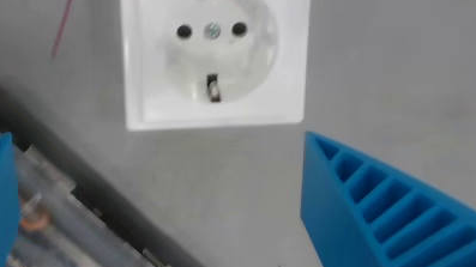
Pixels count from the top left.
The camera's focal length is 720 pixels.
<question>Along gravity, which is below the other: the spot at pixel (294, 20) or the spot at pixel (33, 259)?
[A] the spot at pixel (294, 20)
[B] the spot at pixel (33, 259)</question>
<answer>[B] the spot at pixel (33, 259)</answer>
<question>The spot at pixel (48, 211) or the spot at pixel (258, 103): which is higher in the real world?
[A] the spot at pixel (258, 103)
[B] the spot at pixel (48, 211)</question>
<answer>[A] the spot at pixel (258, 103)</answer>
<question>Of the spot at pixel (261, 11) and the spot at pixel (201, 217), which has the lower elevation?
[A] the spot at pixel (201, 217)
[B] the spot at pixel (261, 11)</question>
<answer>[A] the spot at pixel (201, 217)</answer>
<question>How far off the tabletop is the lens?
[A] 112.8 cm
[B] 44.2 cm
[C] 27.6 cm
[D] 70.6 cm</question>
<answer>[C] 27.6 cm</answer>
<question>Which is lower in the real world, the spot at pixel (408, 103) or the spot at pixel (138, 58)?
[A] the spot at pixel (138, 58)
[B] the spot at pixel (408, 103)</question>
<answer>[B] the spot at pixel (408, 103)</answer>
